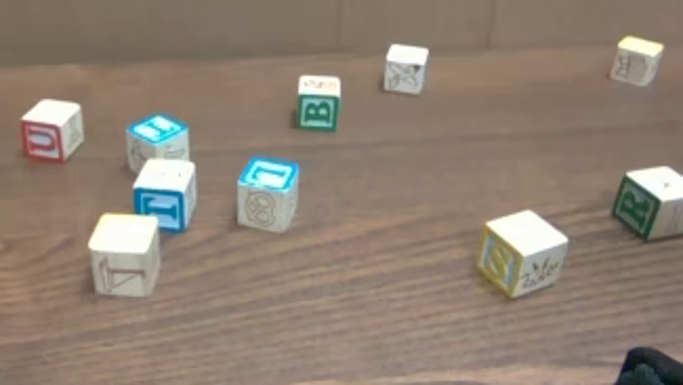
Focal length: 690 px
Find the distance between pixel 80,245 and the camera. Answer in m. Tell me briefly. Around 0.372 m.
I need the actual distance from pixel 110,181 to pixel 333,320, not the on-screen one. Answer in m. Tell me briefly. About 0.180 m apart.
Work out how far pixel 408,112 is from the camera's viewpoint. Answer in m. Tell me briefly. Around 0.538 m.
Tell me which of pixel 43,207 and pixel 110,68 is more distant from the lens. Tell me briefly. Pixel 110,68 is the more distant one.
